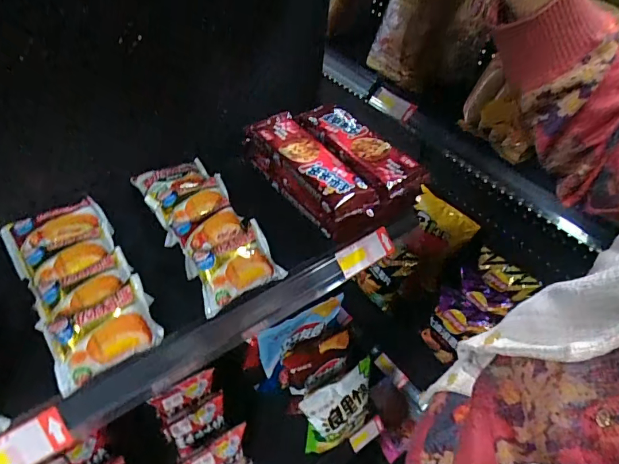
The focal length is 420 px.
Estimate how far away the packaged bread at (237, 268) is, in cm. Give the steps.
Edges: (205, 316), (283, 268)
Actual size ≈ 10.9 cm
Size in the image = √((283 - 205)² + (316 - 268)²) = 92 px
Distance = focal length · actual size / size in the image = 420 · 10.9 / 92 = 49.8 cm
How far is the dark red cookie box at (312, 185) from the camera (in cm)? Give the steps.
Edges: (253, 124), (368, 231)
Actual size ≈ 21.9 cm
Size in the image = √((368 - 253)² + (231 - 124)²) = 157 px
Distance = focal length · actual size / size in the image = 420 · 21.9 / 157 = 58.6 cm
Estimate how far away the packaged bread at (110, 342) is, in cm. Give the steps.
Edges: (53, 357), (152, 300)
Actual size ≈ 11.6 cm
Size in the image = √((152 - 53)² + (357 - 300)²) = 114 px
Distance = focal length · actual size / size in the image = 420 · 11.6 / 114 = 42.7 cm
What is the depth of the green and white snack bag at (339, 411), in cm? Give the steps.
Edges: (369, 356), (305, 453)
Actual size ≈ 24.0 cm
Size in the image = √((369 - 305)² + (453 - 356)²) = 116 px
Distance = focal length · actual size / size in the image = 420 · 24.0 / 116 = 86.9 cm
